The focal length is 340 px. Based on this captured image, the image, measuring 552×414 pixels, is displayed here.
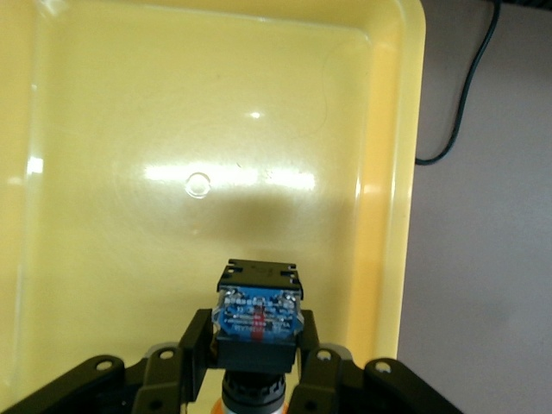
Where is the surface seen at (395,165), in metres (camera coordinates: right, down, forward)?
(0.071, -0.026, 0.202)

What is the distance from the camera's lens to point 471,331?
24.0 cm

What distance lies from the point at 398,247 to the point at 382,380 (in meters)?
0.116

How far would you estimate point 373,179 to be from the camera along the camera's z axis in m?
0.219

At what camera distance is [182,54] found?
0.216 metres

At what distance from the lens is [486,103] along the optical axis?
0.236 m

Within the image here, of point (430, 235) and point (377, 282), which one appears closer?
point (377, 282)

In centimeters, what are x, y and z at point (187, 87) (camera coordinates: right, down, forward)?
(-5.9, -7.9, 21.7)

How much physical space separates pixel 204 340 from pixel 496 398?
232mm

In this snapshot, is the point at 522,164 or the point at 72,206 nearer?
the point at 72,206

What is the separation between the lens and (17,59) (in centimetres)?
20.1

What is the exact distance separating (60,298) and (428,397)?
0.220 m

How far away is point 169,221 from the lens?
0.218 meters

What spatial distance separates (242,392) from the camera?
0.444 feet

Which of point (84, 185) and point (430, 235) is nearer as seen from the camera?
point (84, 185)

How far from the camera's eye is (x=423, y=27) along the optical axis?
0.647 ft

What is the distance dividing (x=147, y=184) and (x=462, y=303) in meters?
0.235

